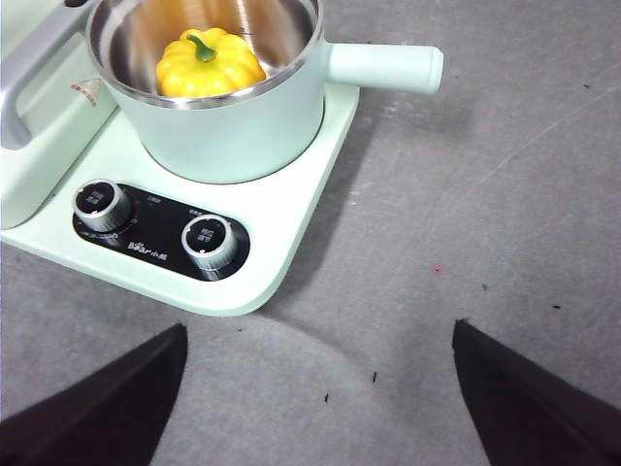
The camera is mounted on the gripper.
Q1. I'm trying to tell which is farther from the camera, the spot at pixel (595, 402) or the yellow pumpkin at (211, 63).
A1. yellow pumpkin at (211, 63)

Q2. I'm trying to tell which is farther from the camera, the small steamer at (234, 116) or the spot at pixel (38, 216).
A2. spot at pixel (38, 216)

Q3. I'm trying to tell which is farther from the camera, the spot at pixel (138, 218) or the spot at pixel (572, 425).
A3. spot at pixel (138, 218)

Q4. I'm trying to tell which is farther from the camera, the spot at pixel (400, 429) or the spot at pixel (584, 278).
A4. spot at pixel (584, 278)

Q5. In this picture, how far from the camera is the spot at pixel (340, 100)? In cm, please. Digits only.
A5. 37.0

